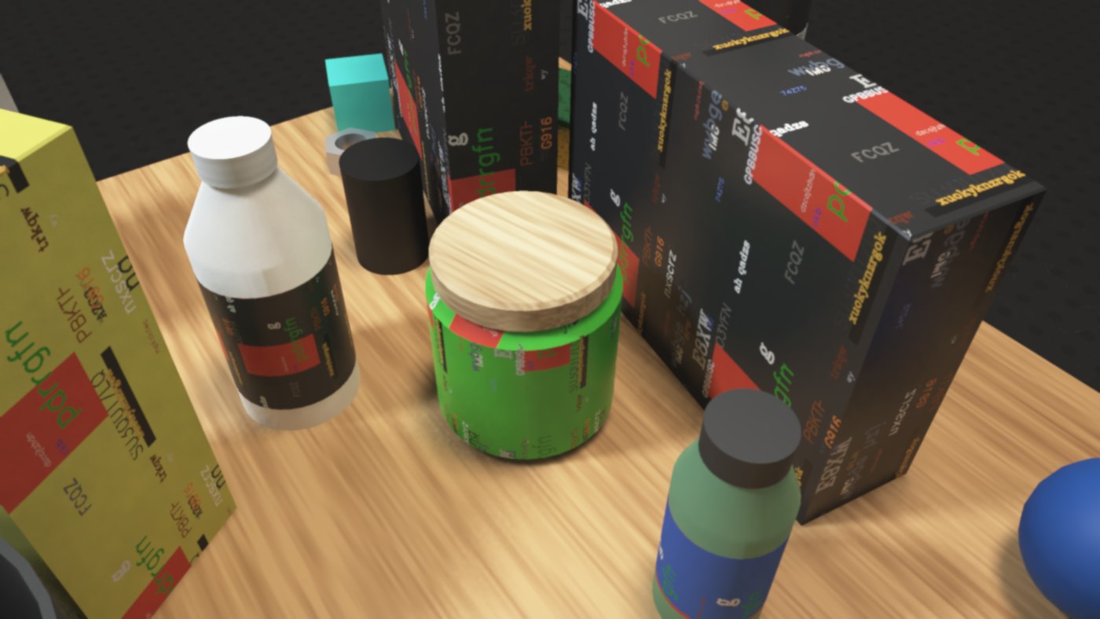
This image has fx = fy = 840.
Give me the range from the camera to point (x=119, y=372).
A: 27.3 cm
B: 3.6 cm
C: 13.8 cm
D: 7.0 cm
A

Hey, which is nearer the camera, the jar at (x=524, y=322) or the block at (x=361, y=93)?
A: the jar
B: the block
A

What distance separates the bottle at (x=729, y=510) from the camera?
A: 41.7 cm
B: 26.4 cm
B

Is point (x=111, y=339) less than 20 cm out from the lens?
A: No
B: Yes
A

